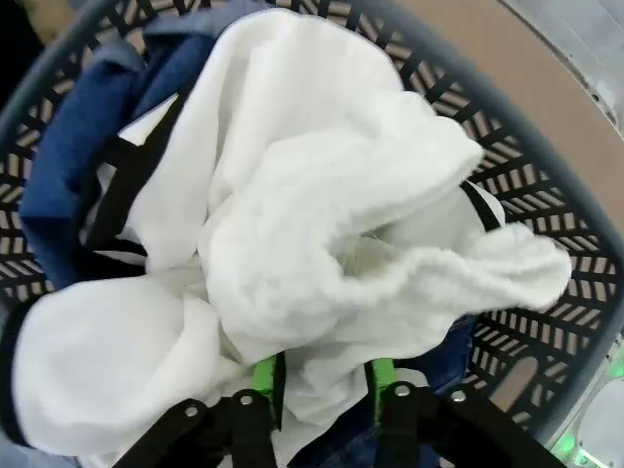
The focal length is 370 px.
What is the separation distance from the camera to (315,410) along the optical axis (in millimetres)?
136

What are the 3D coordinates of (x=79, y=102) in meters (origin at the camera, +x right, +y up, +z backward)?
(-0.101, 0.057, -0.129)

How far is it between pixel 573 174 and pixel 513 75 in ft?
0.588

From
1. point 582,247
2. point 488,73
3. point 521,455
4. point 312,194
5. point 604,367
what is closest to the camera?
point 521,455

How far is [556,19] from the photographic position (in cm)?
100.6

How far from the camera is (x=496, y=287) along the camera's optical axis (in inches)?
4.59

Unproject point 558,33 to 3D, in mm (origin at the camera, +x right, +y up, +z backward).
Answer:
(977, 795, -1053)

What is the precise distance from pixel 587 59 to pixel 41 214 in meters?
1.659

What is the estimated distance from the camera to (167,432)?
0.266 feet

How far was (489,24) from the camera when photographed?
0.868ft

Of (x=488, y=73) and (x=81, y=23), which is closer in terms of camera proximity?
(x=81, y=23)

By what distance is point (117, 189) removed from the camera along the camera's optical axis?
116 millimetres

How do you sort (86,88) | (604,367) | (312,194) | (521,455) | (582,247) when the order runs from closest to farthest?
(521,455) < (312,194) < (86,88) < (582,247) < (604,367)

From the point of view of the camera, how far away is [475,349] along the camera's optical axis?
0.758 feet

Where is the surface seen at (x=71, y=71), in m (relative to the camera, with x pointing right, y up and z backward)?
(-0.120, 0.081, -0.141)

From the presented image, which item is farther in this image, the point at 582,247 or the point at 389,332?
the point at 582,247

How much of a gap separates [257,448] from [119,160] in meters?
0.103

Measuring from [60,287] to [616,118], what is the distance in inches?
69.83

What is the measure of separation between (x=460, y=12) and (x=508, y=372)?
0.290m

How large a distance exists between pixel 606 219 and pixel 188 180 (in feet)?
0.612

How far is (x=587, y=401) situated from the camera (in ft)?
1.357

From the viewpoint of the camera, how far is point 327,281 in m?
0.103
